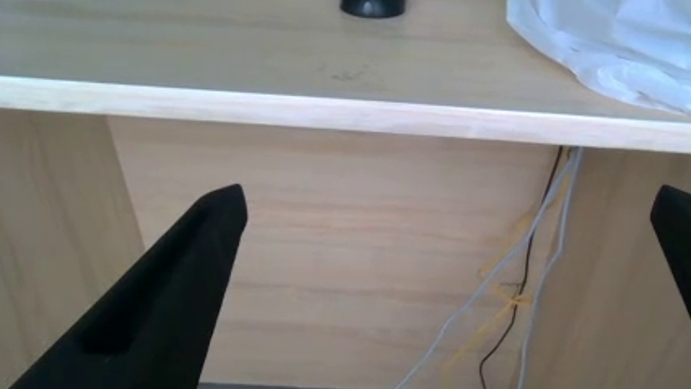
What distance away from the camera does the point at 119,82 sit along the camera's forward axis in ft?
1.005

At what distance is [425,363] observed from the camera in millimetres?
1129

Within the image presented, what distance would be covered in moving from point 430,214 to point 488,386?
0.481 meters

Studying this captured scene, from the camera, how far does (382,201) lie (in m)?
0.906

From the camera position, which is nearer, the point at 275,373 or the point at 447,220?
the point at 447,220

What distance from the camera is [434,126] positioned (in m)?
0.288

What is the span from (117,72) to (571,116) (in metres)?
0.252

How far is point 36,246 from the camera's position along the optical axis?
745 mm

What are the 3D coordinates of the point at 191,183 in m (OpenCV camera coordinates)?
(-0.252, -0.016, 0.930)

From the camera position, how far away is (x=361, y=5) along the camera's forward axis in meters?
0.417

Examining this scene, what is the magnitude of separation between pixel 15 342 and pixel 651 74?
789mm

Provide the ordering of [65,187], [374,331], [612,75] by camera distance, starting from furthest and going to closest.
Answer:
[374,331] → [65,187] → [612,75]

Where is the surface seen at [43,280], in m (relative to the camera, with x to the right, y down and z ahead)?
(-0.400, 0.117, 0.764)

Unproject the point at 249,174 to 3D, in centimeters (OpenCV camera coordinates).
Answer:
(-15.3, -3.0, 90.9)

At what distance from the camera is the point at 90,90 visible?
30.7cm

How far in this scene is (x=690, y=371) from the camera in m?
0.470

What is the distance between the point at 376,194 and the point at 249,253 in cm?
28.1

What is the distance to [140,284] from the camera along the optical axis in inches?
3.84

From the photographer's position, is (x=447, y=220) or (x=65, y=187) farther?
(x=447, y=220)

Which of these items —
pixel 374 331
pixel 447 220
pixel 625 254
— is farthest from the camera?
pixel 374 331

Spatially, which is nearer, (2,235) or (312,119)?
(312,119)

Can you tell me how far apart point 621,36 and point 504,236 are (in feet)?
2.191

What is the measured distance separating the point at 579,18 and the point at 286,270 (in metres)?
0.805
